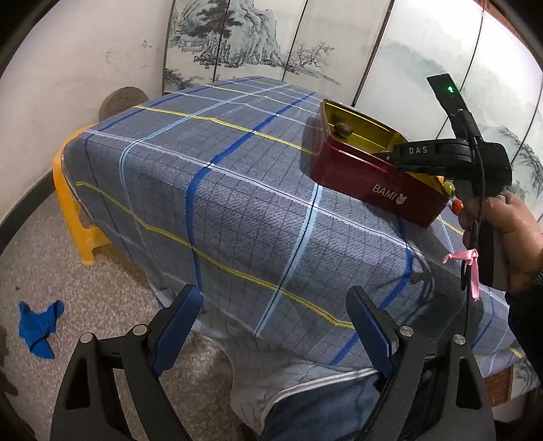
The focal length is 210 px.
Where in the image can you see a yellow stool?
(73, 217)

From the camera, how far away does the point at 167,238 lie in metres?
0.229

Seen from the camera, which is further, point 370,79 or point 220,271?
point 370,79

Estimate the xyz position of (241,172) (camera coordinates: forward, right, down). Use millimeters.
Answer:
(190, -29, -53)

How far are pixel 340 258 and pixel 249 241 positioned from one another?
7.9cm

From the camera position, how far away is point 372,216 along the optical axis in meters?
0.195

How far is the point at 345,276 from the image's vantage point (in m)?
0.170

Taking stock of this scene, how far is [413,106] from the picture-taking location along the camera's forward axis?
0.750 meters

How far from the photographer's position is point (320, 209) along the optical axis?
18.3cm

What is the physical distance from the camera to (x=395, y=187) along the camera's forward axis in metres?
0.186

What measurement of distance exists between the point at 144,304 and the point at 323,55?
145.1 cm

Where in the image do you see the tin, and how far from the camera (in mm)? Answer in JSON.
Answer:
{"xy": [360, 176], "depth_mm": 190}

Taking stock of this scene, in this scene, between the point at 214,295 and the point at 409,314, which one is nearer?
the point at 409,314

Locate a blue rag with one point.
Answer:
[37,327]

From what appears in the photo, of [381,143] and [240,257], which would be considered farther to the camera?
[381,143]

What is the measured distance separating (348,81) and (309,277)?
3.610ft

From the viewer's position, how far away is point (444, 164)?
0.126 metres

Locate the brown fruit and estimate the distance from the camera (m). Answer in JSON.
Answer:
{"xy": [343, 129], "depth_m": 0.316}

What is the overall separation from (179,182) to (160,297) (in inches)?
19.01

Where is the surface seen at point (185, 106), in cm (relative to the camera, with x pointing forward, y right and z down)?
(29.6, -15.2, -21.6)

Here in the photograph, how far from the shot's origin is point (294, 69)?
974 mm
